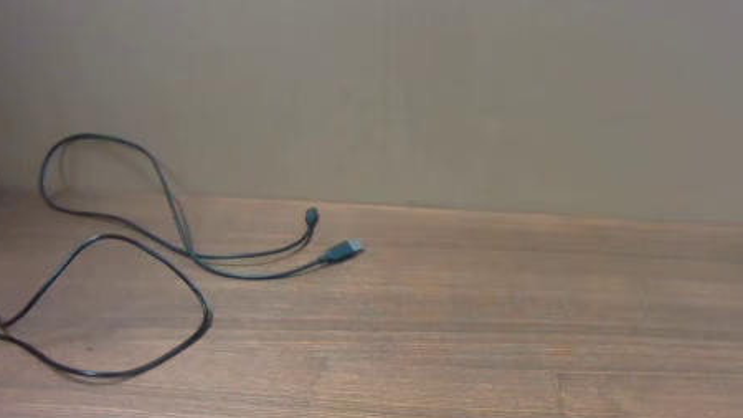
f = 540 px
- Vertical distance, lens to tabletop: 249 mm
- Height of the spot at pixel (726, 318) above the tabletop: 0 mm
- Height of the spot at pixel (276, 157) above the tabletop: 48 mm
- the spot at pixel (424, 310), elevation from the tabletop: 0 mm
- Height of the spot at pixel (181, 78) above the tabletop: 129 mm
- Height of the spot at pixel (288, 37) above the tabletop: 176 mm
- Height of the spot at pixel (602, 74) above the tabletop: 157 mm
